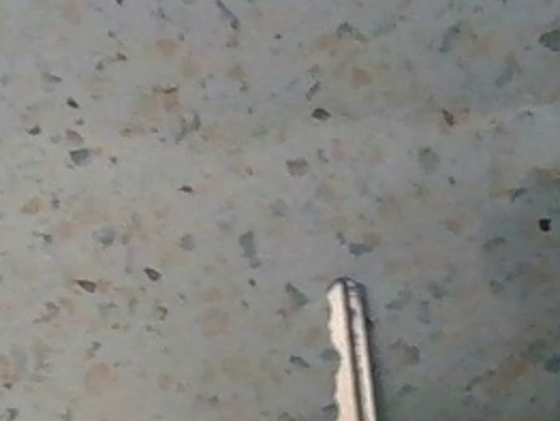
> Find the distance between the spot at 48,240 and the camera. I need it in inches. A rough figure will do.
5
> Find the distance between the spot at 449,195 and the camera. I need it in inches. A rough figure will do.
4
> Find the distance between the spot at 30,276 and the camera. I need it in inches. A rough figure will do.
5
> Find the distance between the spot at 368,287 and the camera. I need it in inches. A rough figure will do.
4
